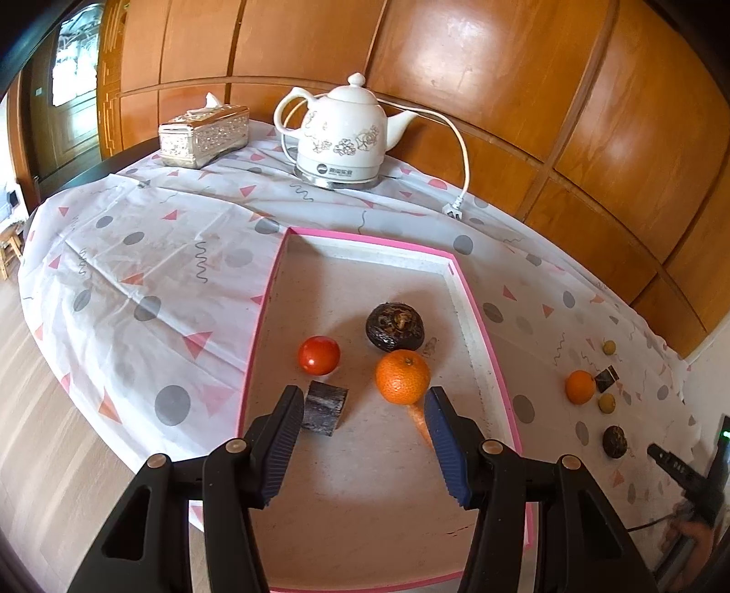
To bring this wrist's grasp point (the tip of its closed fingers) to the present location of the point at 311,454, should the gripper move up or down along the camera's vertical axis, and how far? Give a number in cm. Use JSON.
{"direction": "down", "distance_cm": 5.3}

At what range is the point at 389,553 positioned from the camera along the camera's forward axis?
0.129 m

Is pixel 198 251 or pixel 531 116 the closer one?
pixel 198 251

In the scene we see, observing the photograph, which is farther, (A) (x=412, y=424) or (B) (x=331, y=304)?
(B) (x=331, y=304)

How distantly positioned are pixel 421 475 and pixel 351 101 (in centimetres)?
46.9

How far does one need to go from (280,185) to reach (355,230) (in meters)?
0.145

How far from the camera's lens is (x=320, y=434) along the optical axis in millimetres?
163

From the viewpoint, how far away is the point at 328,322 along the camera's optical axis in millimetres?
237

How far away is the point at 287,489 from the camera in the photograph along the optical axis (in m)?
0.145

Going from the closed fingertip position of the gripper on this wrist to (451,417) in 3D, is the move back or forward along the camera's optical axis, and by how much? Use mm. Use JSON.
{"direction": "back", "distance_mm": 39}

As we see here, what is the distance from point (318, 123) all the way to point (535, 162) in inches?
15.48

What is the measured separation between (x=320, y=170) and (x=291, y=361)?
1.080 feet

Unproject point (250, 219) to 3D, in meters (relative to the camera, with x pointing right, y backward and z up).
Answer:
(-0.137, -0.310, 0.121)

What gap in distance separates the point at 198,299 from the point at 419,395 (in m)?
0.204

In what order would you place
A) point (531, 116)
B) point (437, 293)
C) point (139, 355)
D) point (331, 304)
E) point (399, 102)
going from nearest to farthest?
point (139, 355) < point (331, 304) < point (437, 293) < point (531, 116) < point (399, 102)

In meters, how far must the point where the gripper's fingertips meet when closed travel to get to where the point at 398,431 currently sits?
0.078

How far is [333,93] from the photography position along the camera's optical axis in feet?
1.092

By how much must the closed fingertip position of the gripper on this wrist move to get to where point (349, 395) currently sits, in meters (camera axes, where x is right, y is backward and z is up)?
(-0.009, -0.067, -0.021)

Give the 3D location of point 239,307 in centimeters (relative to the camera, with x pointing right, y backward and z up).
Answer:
(-10.7, -22.9, 0.9)

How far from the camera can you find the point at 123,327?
0.181m

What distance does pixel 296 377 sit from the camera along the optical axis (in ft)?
0.648

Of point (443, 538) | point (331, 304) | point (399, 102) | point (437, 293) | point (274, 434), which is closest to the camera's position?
point (274, 434)

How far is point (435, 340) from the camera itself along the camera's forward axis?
9.91 inches

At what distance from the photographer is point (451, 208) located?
16.16 inches

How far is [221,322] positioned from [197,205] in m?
0.218

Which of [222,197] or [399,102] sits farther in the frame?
[399,102]

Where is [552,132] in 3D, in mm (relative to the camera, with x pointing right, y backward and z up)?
(343, -333, 336)
